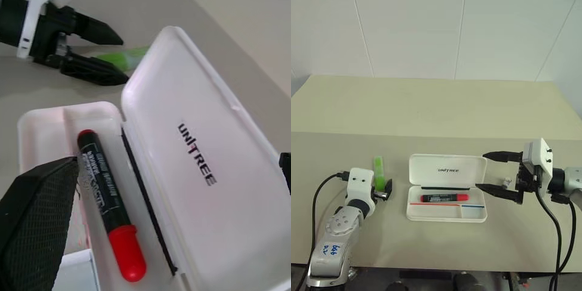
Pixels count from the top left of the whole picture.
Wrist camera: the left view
For this image, determine the depth of the spot at [223, 163]. Use mm. Tell me briefly. -> 194 millimeters.
How far is it from the spot at [212, 128] over to the red marker at [105, 205]? Use mm. Tell me briefly. -> 95 millimeters or so.
Measure the spot at [24, 25] to the spot at [76, 84], straight line. Use mm. Answer in a sentence. -> I'd say 78 millimeters.
From the camera, how far is the red marker at [105, 205]? Use mm. Tell me briefly. -> 222 millimeters or so.
